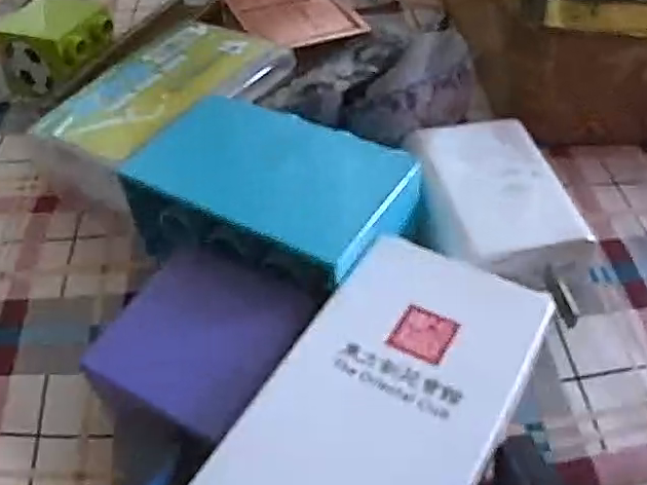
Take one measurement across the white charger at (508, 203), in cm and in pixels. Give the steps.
Real size ≈ 5.5 cm
Opposite edges: (407, 148), (597, 251)
Apparent size = sqrt((597 - 407)^2 + (251 - 148)^2) = 216 px
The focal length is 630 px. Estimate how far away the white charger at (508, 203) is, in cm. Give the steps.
Depth = focal length * real size / apparent size = 630 * 5.5 / 216 = 16.0 cm
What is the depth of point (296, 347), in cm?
11.6
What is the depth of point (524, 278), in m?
0.143
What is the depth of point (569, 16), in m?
0.160
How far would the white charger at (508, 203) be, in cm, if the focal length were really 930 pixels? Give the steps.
Depth = focal length * real size / apparent size = 930 * 5.5 / 216 = 23.7 cm
